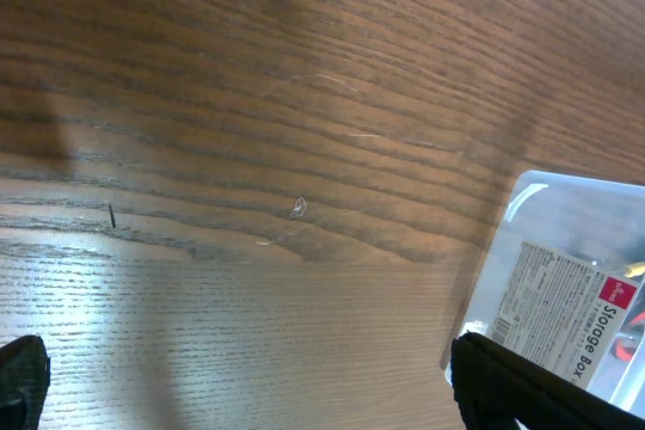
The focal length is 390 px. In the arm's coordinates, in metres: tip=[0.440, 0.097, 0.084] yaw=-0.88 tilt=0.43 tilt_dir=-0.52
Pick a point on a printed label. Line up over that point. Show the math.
Printed label: pixel (565, 302)
Spot straight below the gripper: (183, 231)
Gap right in the image: about 0.192 m
Gap up in the image: about -0.046 m
Image right, in the arm's axes = (cos(yaw), sin(yaw)) = (cos(-0.88), sin(-0.88)) = (0.637, -0.771)
Image up, in the arm's axes = (-sin(yaw), cos(yaw)) = (0.771, 0.637)
Move = gap right * image right + gap up * image up = 0.192 * (0.637, -0.771) + (-0.046) * (0.771, 0.637) = (0.087, -0.177) m
New position = tip + move = (0.440, 0.097) + (0.087, -0.177) = (0.527, -0.080) m
Length of the move = sqrt(0.087^2 + (-0.177)^2) = 0.197 m
Lined up already (within 0.02 m)? 0.197 >= 0.02, so no
